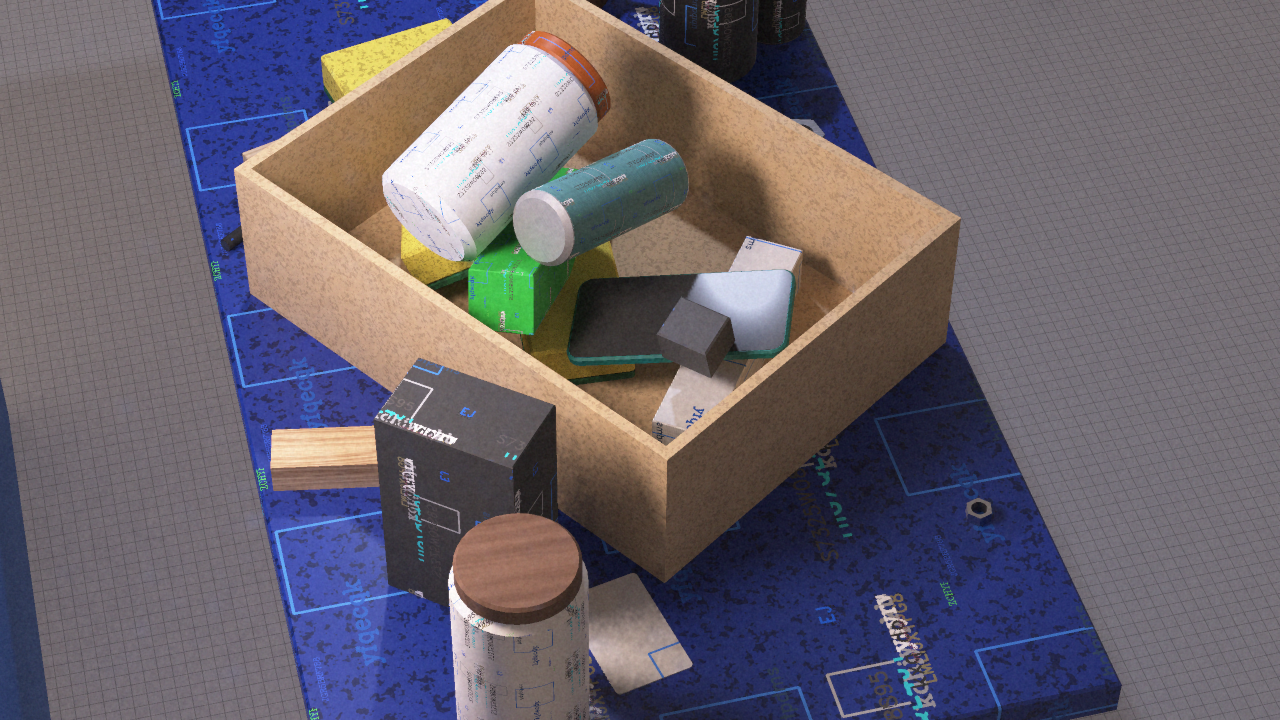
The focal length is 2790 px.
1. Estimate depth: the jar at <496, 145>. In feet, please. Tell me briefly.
Roughly 6.1 ft from the viewpoint.
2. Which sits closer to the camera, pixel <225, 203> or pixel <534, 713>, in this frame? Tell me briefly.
Pixel <534, 713> is nearer the lens.
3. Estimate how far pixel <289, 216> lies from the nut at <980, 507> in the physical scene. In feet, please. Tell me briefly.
The distance is about 1.7 ft.
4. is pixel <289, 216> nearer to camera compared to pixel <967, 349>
Yep.
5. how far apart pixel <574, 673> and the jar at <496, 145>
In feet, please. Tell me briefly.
roughly 1.3 ft
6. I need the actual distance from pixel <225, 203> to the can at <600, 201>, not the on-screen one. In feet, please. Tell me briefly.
About 1.1 ft, straight-line.
